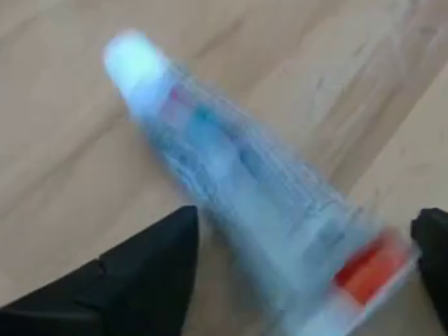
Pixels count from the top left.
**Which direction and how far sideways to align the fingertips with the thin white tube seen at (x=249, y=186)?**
0.014 m left

